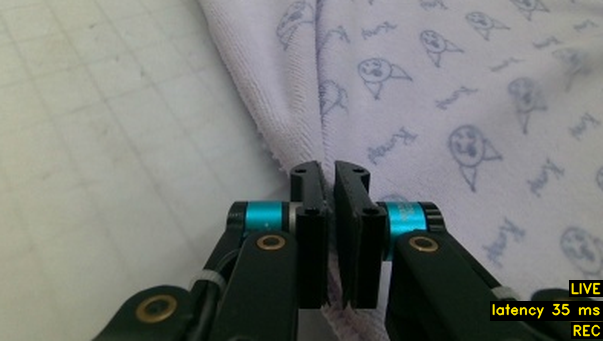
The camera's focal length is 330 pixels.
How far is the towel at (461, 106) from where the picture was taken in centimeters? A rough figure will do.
approximately 17 cm

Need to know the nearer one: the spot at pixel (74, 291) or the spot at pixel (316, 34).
the spot at pixel (74, 291)

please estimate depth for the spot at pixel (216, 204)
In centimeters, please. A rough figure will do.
approximately 12 cm

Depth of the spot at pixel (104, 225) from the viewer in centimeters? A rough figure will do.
approximately 11 cm

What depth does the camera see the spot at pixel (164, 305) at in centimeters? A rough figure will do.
approximately 5 cm

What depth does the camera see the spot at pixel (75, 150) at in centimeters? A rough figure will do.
approximately 12 cm

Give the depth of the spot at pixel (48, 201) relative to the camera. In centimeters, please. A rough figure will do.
approximately 11 cm

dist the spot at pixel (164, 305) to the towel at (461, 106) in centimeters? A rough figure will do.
approximately 17 cm

